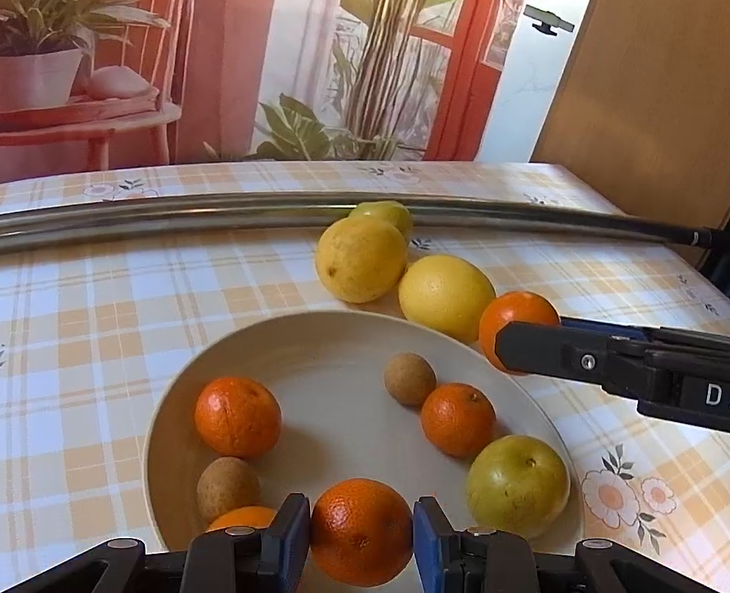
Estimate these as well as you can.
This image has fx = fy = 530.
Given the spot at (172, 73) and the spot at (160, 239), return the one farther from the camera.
The spot at (172, 73).
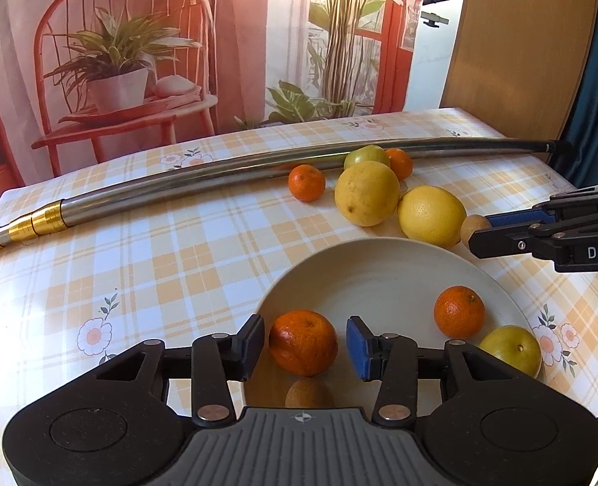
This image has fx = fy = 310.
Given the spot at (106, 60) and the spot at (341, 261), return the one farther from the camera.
The spot at (106, 60).
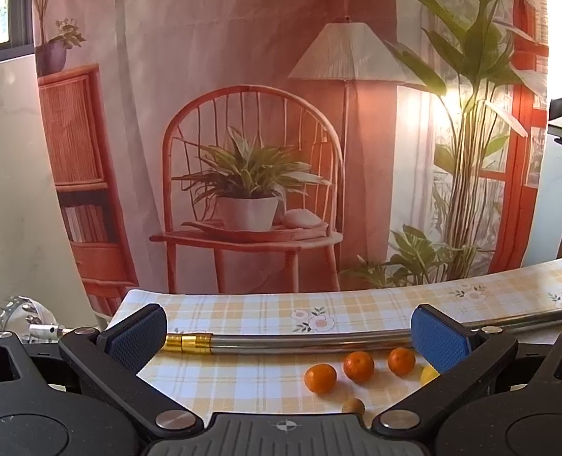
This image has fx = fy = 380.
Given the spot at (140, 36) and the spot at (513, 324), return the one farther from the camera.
The spot at (140, 36).
